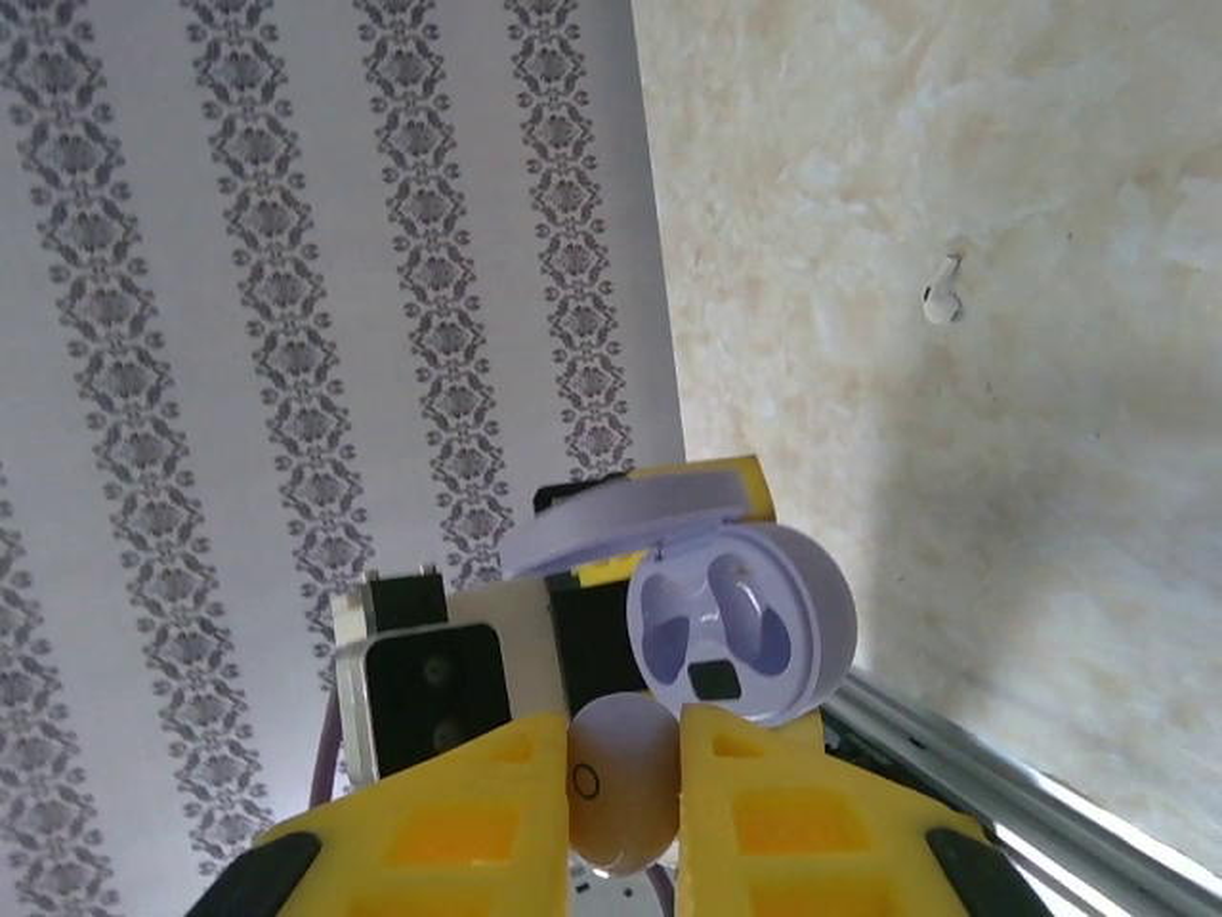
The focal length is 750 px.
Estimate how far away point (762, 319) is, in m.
0.553
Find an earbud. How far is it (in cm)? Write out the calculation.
Pixel: (621, 736)
Edges: (623, 694), (623, 874)
Size in pixels = 874 − 694 = 180 px
Real size ≈ 2.0 cm
Depth = focal length × real size ÷ size in pixels = 750 × 2.0 ÷ 180 = 8.3 cm
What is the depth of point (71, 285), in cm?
60.1
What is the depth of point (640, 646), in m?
0.174
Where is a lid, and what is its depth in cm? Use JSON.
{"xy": [621, 516], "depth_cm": 12.7}
